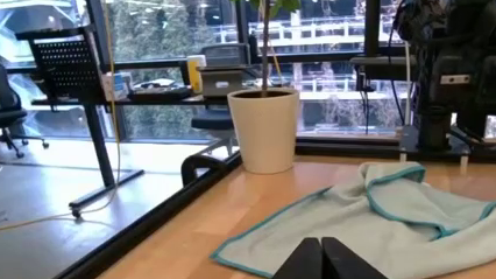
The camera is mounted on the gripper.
* **depth of the light grey towel @ x=424, y=232:** 45.6 cm.
* **the light grey towel @ x=424, y=232 horizontal offset from tool tip:** Right: 15.6 cm.
